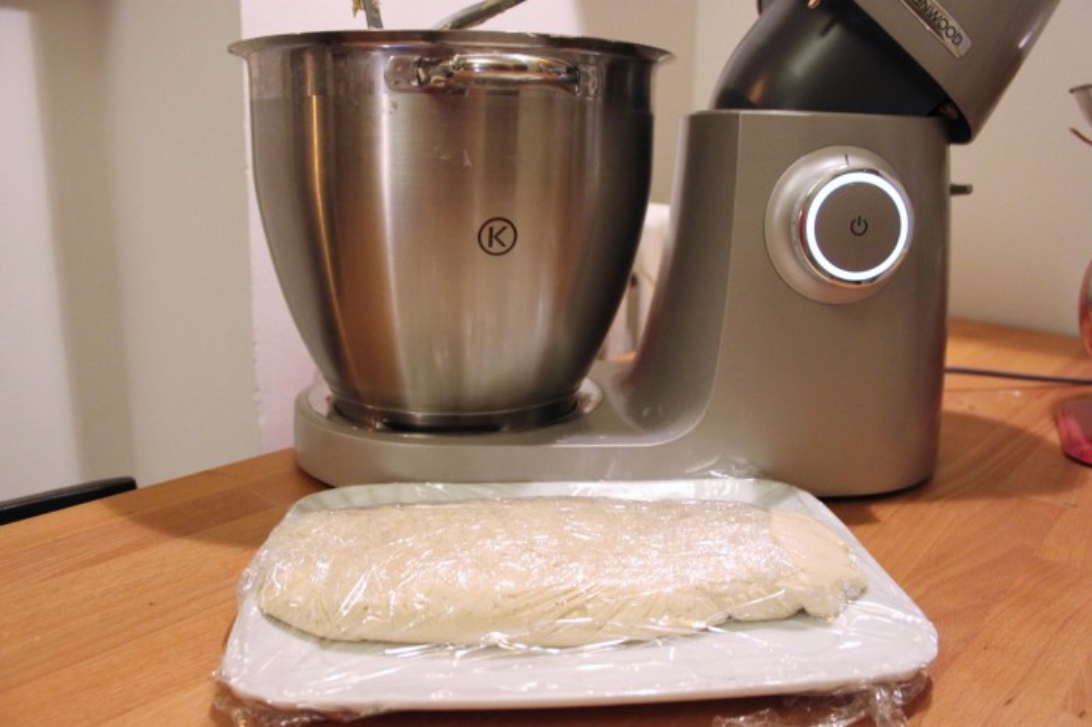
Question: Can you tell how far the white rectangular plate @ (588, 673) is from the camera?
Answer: Approx. 58.2 cm

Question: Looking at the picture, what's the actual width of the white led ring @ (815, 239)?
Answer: Approx. 6.3 cm

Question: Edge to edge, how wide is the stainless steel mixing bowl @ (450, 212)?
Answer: Approx. 23.0 cm

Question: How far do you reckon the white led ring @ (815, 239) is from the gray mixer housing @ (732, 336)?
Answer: Approx. 7.3 cm

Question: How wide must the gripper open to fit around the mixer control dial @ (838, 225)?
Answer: Approx. 8.3 cm

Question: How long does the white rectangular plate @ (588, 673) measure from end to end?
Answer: Approx. 31.3 cm

